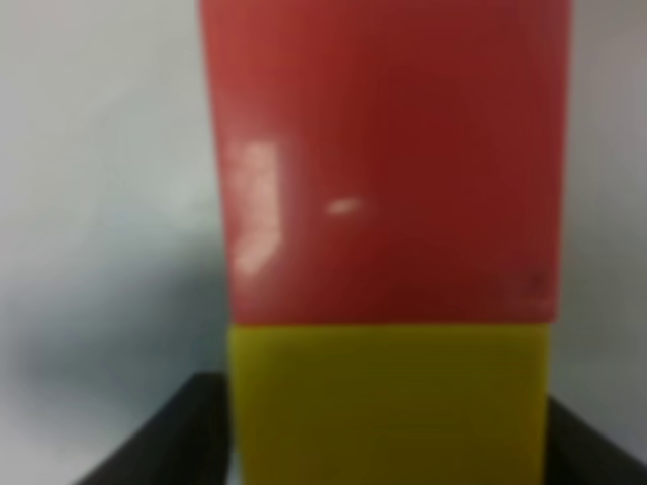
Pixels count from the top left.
**Looking at this photo, is the surface at (x=370, y=78) or the surface at (x=42, y=371) farther from where the picture was taken?**
the surface at (x=42, y=371)

**Which is nearest the camera out of the surface at (x=376, y=449) and the surface at (x=124, y=136)?**
the surface at (x=376, y=449)

**Give the depth of the surface at (x=624, y=103) relative to the camera.**
about 10.8cm

**What is the distance between the surface at (x=124, y=136) and the surface at (x=624, y=103), measured point to point?**
about 9.0cm

**Looking at this photo, what's the depth of the surface at (x=410, y=294)?**
about 8.3cm

**Depth of the surface at (x=84, y=78) from the viewer?**
about 11.2cm

